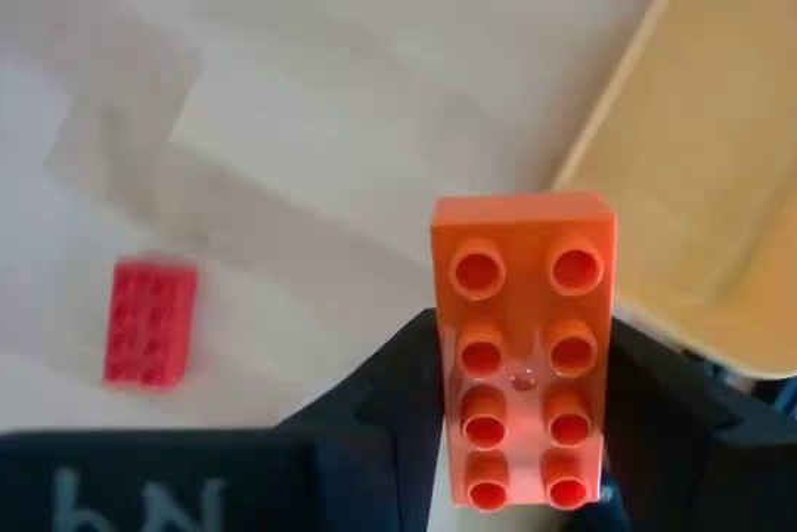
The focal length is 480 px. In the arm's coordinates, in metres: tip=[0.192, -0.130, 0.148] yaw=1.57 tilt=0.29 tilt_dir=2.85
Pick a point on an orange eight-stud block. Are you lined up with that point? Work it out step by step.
Orange eight-stud block: pixel (523, 386)
Going straight down, the gripper lands at: (513, 345)
Offset right in the picture ≈ -0.002 m
Offset up in the picture ≈ -0.003 m
Picture right, in the arm's axes = (cos(yaw), sin(yaw)) = (cos(1.57), sin(1.57)) = (0.001, 1.000)
Picture up, in the arm's axes = (-sin(yaw), cos(yaw)) = (-1.000, 0.001)
Move = offset right × picture right + offset up × picture up = -0.002 × (0.001, 1.000) + (-0.003) × (-1.000, 0.001) = (0.003, -0.002) m
New position = tip + move = (0.192, -0.130) + (0.003, -0.002) = (0.195, -0.132) m
Length of the move = √(0.003² + (-0.002)²) = 0.004 m
Lined up (within 0.02 m)? 0.004 < 0.02, so yes
